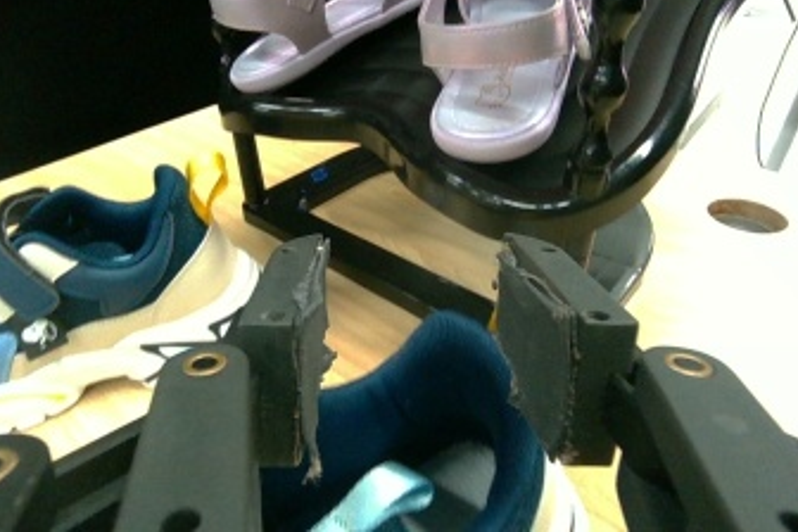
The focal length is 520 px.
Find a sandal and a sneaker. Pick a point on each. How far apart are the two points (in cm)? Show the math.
Sandal: pixel (497, 55), depth ≈ 18.2 cm
Sneaker: pixel (103, 281), depth ≈ 23.3 cm
Gap across the image ≈ 18.6 cm
Depth gap = 23.3 − 18.2 = 5.1 cm
Straight-line distance = √(gap across the image² + depth gap²) = √(18.6² + 5.1²) = 19.3 cm
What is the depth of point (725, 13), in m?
0.236
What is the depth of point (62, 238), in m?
0.274
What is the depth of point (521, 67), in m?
0.225
